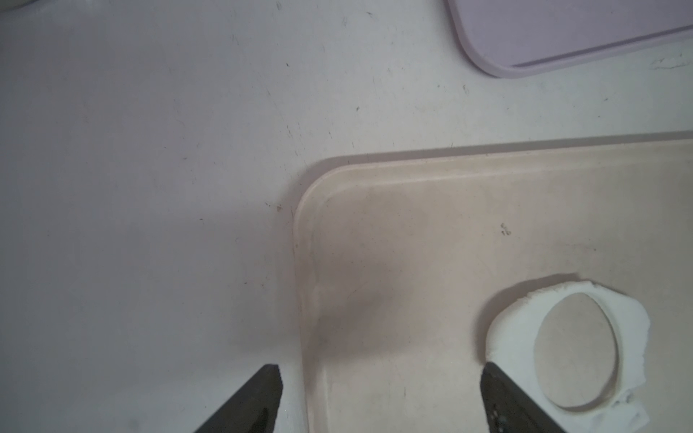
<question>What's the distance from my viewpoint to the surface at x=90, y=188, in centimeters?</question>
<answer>13.7 centimeters</answer>
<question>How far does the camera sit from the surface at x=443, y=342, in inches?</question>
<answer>5.8 inches</answer>
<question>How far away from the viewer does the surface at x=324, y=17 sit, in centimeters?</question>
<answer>15.2 centimeters</answer>
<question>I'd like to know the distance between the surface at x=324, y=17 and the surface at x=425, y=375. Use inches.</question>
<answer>8.5 inches</answer>
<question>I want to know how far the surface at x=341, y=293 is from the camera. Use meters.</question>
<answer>0.144 meters</answer>
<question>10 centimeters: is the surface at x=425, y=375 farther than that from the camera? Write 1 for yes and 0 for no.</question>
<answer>1</answer>
